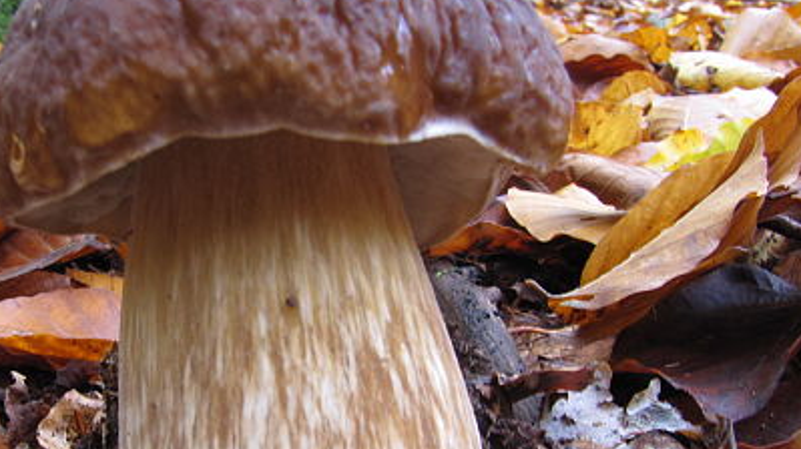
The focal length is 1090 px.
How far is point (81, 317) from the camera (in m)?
0.309
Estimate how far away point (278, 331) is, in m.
0.216
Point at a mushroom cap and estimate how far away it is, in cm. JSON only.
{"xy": [272, 53], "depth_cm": 18.0}
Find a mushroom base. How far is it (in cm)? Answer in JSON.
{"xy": [290, 421], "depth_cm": 21.3}
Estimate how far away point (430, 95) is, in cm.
19.4
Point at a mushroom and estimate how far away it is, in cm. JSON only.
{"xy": [278, 257], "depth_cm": 21.8}
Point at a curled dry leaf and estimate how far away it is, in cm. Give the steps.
Position in the image: (671, 233)
Opposite edges: (559, 309), (763, 165)
Apparent size = √((763 − 559)² + (309 − 165)²) = 250 px
Physical size ≈ 6.1 cm
Depth = focal length × physical size ÷ apparent size = 1090 × 6.1 ÷ 250 = 26.6 cm
